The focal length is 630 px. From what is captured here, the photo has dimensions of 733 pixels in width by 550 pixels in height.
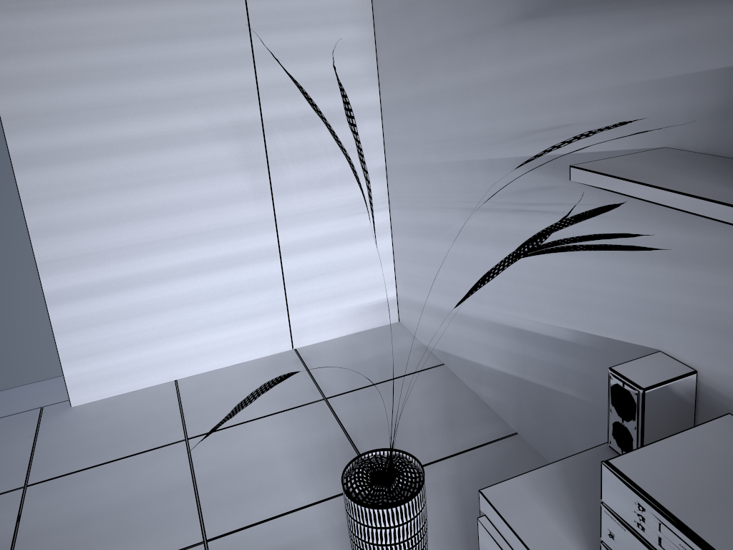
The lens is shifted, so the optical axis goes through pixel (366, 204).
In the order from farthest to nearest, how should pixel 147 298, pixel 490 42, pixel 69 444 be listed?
pixel 147 298, pixel 69 444, pixel 490 42

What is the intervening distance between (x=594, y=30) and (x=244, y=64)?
66.3 inches

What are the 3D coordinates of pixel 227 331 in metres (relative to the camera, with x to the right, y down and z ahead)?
(-0.69, 0.63, 3.13)

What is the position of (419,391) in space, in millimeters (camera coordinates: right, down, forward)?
(233, 826, 2793)

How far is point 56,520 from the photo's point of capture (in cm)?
222

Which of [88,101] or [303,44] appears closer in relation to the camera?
[88,101]

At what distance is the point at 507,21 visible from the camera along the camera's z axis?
2028 mm

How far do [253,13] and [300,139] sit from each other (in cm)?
61

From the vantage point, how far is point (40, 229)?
107 inches

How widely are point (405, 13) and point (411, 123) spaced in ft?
1.56

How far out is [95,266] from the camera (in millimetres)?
2834

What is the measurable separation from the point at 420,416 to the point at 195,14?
197cm

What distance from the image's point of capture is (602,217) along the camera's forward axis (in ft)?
5.81

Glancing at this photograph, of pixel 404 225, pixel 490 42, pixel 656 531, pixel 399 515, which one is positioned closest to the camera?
pixel 656 531

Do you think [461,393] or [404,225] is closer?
[461,393]

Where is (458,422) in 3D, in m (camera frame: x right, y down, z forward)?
(0.37, 0.88, 2.55)

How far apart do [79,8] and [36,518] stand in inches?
76.7

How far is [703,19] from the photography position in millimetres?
1357

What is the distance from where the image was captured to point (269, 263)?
3.13m

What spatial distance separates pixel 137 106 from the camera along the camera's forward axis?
2.75 metres

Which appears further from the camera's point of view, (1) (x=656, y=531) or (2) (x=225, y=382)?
(2) (x=225, y=382)

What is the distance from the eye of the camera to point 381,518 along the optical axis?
155 centimetres

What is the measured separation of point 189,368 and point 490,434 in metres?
1.50
